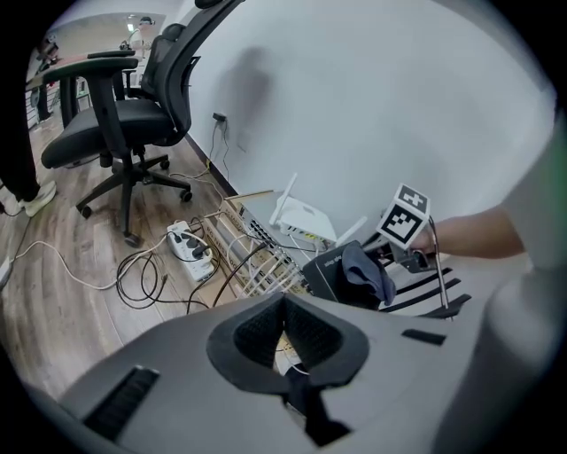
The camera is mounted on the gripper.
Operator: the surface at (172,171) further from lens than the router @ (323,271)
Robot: yes
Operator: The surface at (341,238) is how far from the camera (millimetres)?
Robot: 363 mm
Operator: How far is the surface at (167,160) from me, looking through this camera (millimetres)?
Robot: 698 mm
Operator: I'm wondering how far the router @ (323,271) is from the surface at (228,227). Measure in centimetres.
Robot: 29.8 cm
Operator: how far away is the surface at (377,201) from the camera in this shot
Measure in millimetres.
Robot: 361 mm
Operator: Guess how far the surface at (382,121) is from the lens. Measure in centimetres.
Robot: 26.5 cm
